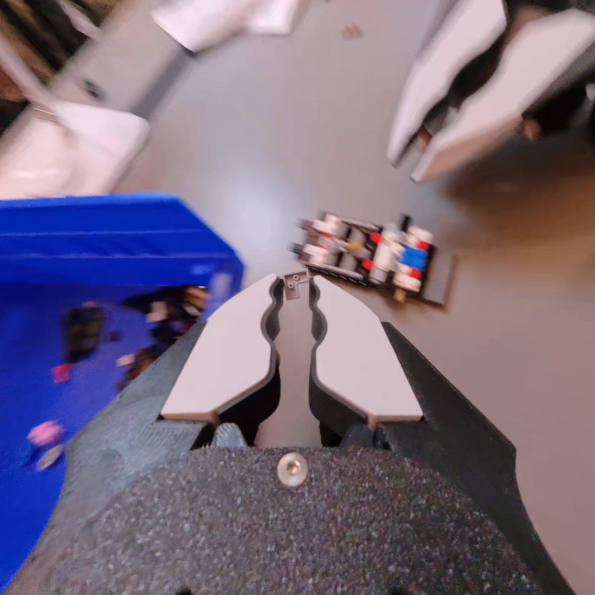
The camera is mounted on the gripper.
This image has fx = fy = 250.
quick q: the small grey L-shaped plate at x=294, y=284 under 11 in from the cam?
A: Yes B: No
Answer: A
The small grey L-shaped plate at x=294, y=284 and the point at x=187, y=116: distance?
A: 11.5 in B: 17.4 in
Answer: A
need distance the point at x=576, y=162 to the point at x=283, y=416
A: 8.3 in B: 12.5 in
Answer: B
